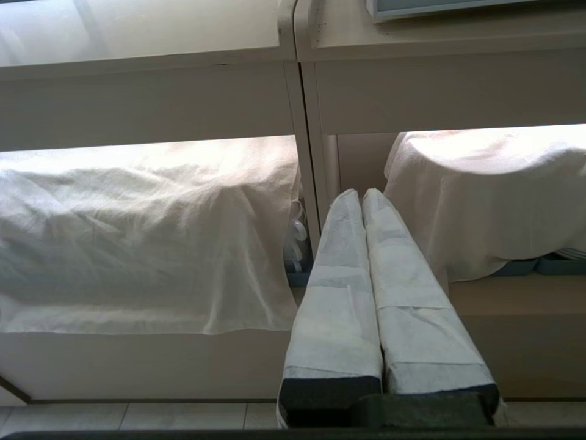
Between the surface at (x=310, y=127) and the surface at (x=284, y=335), the distance is four hundred seventy-two millimetres.
The extra depth of the surface at (x=292, y=162) over the surface at (x=223, y=20) is two hundred thirty-eight millimetres.
From the camera, the surface at (x=386, y=161) is more distant than the surface at (x=578, y=101) by four hundred twelve millimetres.
The surface at (x=195, y=187) sits seven hundred fifty-two millimetres from the camera.
Between the surface at (x=310, y=127) and the surface at (x=284, y=335), the object deeper in the scene is the surface at (x=284, y=335).
